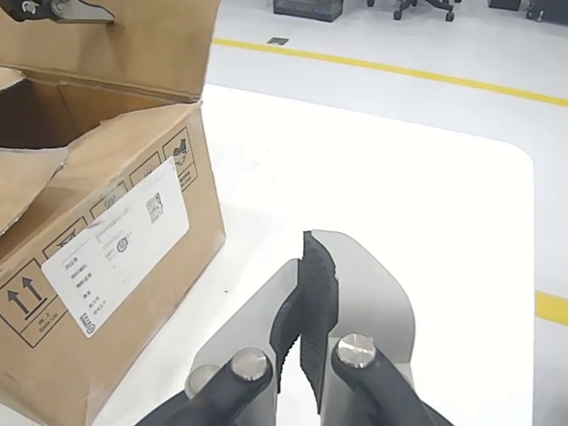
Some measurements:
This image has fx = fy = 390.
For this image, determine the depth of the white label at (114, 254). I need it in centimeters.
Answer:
27.9 centimeters
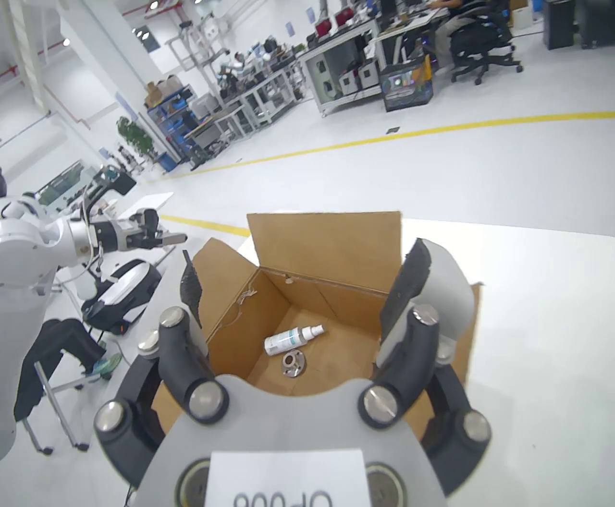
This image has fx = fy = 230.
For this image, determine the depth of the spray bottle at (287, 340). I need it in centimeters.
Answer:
49.4 centimeters
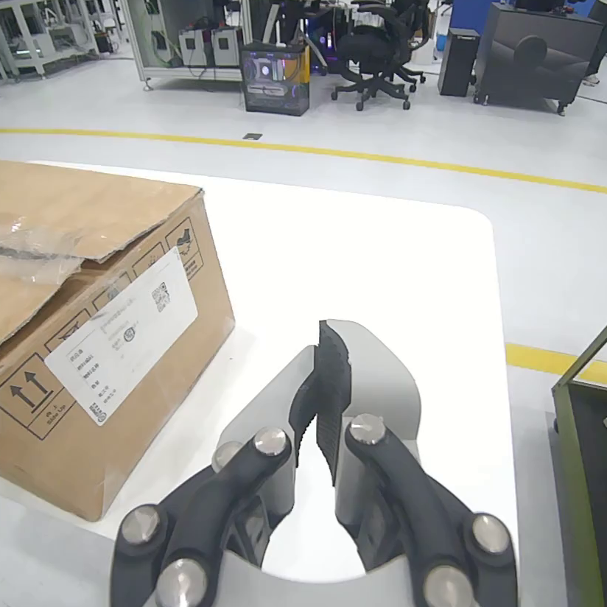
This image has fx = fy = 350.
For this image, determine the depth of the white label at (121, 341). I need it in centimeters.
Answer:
25.9 centimeters
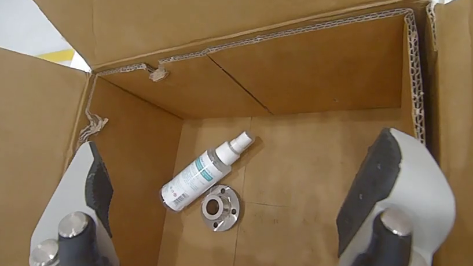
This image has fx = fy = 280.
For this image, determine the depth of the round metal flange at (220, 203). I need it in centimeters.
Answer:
32.2 centimeters
